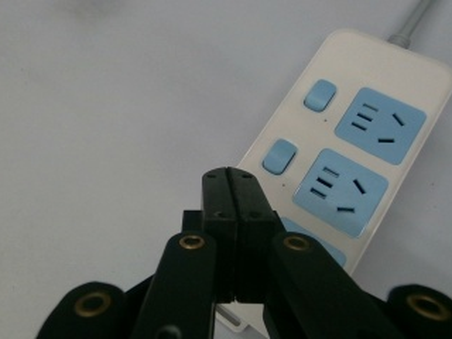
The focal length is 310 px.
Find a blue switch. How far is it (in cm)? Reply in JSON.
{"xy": [321, 95], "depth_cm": 16.0}
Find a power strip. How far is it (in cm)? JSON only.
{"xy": [331, 156], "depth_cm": 14.9}
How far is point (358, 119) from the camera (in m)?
0.154
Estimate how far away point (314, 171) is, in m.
0.148
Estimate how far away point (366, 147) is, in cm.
14.8
